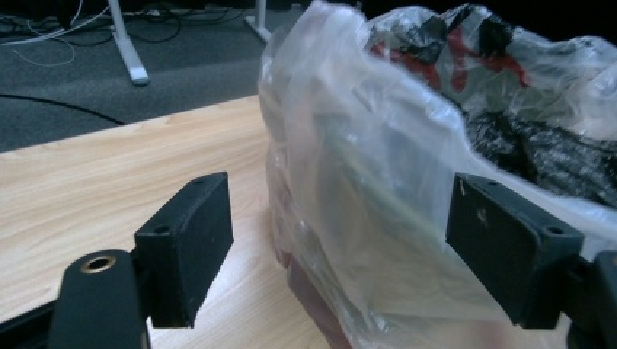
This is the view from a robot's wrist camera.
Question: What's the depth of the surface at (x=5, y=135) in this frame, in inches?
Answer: 41.2 in

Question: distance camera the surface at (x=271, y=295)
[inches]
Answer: 11.7 in

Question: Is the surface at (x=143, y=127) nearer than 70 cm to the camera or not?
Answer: yes

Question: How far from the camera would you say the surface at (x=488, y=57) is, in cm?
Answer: 23.5 cm

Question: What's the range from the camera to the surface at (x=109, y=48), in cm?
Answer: 145.5 cm

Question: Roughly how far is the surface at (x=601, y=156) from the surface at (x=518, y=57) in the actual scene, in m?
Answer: 0.084 m

